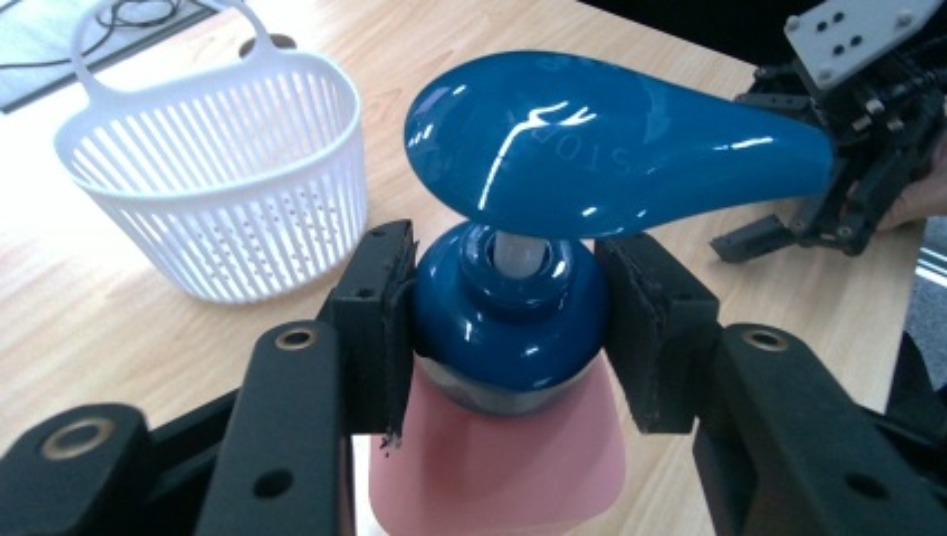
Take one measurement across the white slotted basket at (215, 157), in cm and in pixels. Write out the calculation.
Physical size: about 14.0 cm
Edge pixels: (59, 151), (362, 151)
Apparent size = 362 - 59 = 303 px
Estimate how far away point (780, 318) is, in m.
0.287
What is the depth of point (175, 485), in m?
0.061
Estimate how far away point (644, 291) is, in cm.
8.2
